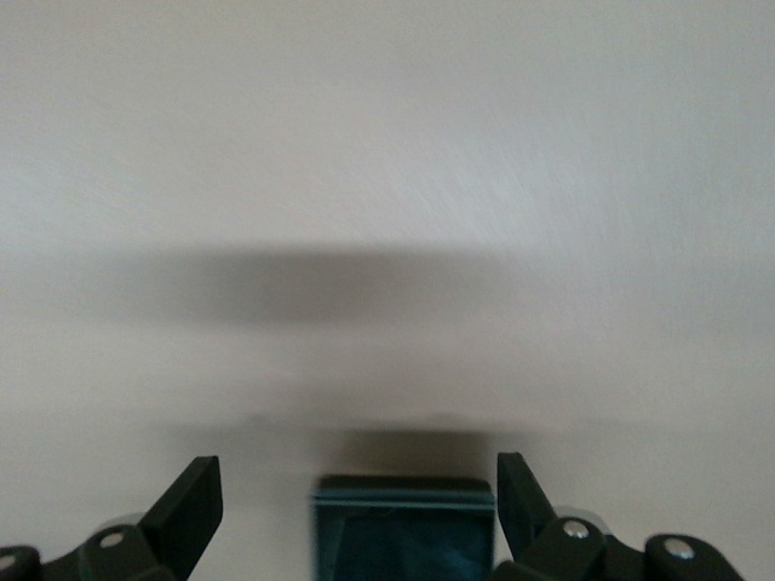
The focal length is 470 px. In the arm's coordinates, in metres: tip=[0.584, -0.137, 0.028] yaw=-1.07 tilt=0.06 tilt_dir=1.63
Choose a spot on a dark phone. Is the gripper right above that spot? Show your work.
Dark phone: at (405, 539)
Where the gripper would land: (367, 430)
Offset right in the picture ≈ 0.015 m
Offset up in the picture ≈ -0.039 m
Picture right, in the arm's axes = (cos(yaw), sin(yaw)) = (cos(-1.07), sin(-1.07)) = (0.480, -0.877)
Picture up, in the arm's axes = (-sin(yaw), cos(yaw)) = (0.877, 0.480)
Move = offset right × picture right + offset up × picture up = 0.015 × (0.480, -0.877) + (-0.039) × (0.877, 0.480) = (-0.027, -0.032) m
Goal = tip + move = (0.584, -0.137) + (-0.027, -0.032) = (0.557, -0.169) m
Distance to move = √((-0.027)² + (-0.032)²) = 0.042 m
Lined up (within 0.02 m)? 0.042 ≥ 0.02, so no
